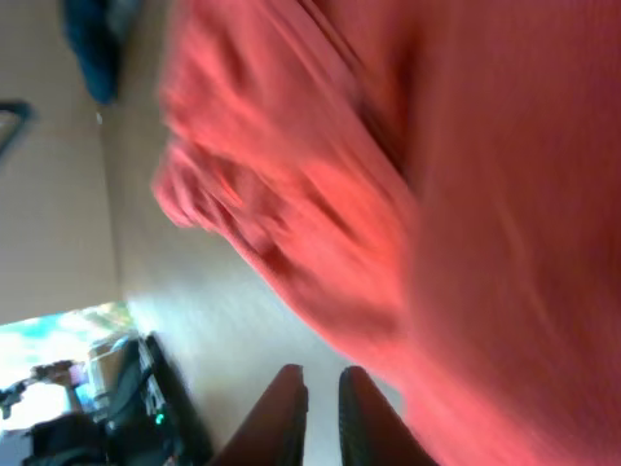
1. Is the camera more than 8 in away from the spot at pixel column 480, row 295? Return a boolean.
False
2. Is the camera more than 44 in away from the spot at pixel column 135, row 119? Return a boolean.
False
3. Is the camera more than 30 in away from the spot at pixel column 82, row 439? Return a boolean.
False
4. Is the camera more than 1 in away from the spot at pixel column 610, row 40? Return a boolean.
True
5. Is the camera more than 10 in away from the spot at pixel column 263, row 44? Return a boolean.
False
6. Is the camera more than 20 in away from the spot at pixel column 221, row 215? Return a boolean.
False
